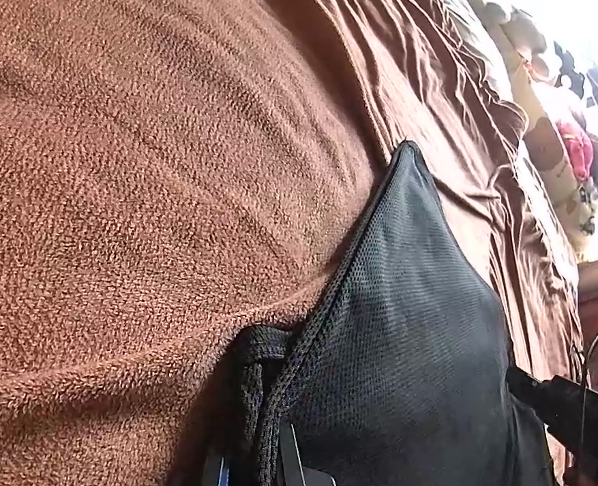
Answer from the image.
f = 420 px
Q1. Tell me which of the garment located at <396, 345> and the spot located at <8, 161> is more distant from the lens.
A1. garment

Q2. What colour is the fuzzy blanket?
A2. Reddish brown

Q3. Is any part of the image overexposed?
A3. Yes, the top right corner

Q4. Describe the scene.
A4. A dark mesh fabric item lies on a fuzzy, wrinkled blanket. Plush-looking items sit in the bright background at the upper right, and parts of a gripper or other equipment show at the bottom and right edges.

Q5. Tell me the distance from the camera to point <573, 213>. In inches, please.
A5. 59.3

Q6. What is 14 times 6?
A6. 14 times 6 is 84.

